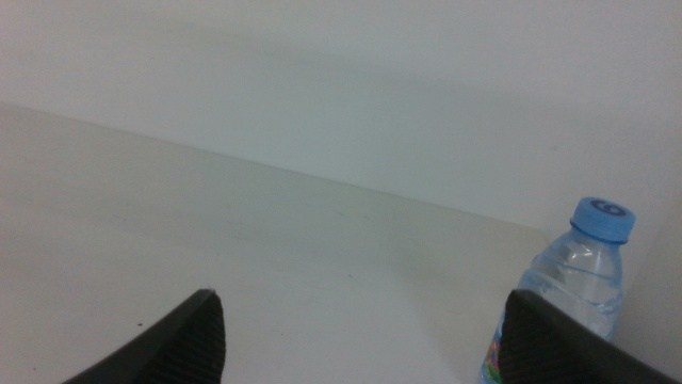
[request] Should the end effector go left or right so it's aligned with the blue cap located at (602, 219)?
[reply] Right.
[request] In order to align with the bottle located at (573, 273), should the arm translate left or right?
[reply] Right.
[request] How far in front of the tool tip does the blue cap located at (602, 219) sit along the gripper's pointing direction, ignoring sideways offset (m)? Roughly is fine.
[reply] About 0.14 meters.
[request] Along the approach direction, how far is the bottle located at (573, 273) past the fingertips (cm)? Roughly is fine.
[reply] About 14 centimeters.
